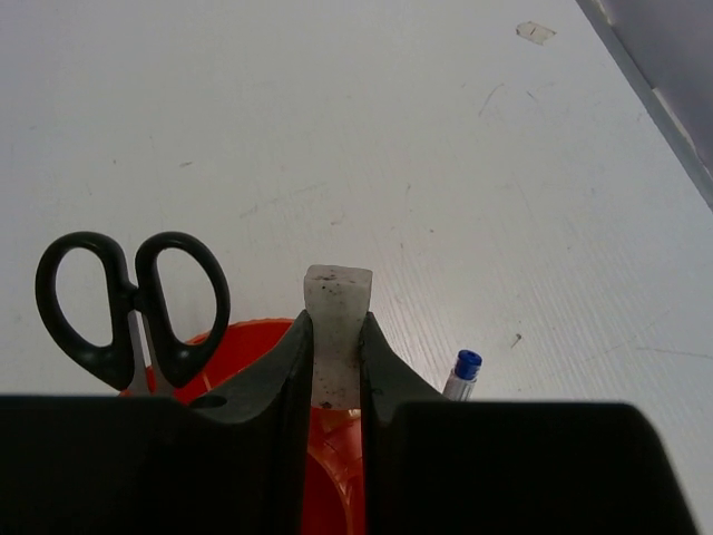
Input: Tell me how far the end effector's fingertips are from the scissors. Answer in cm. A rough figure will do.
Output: 6 centimeters
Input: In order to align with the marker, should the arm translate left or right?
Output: right
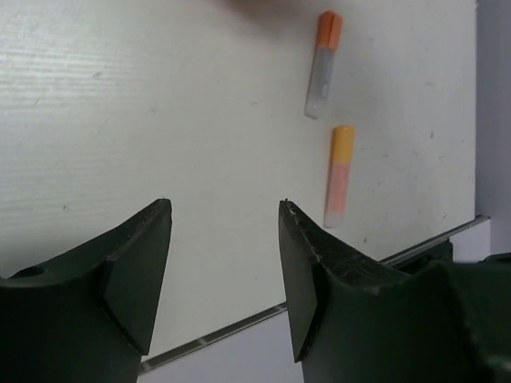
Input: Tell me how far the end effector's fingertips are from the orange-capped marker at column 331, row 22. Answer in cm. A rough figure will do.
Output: 31 centimeters
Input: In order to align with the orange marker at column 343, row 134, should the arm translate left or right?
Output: right
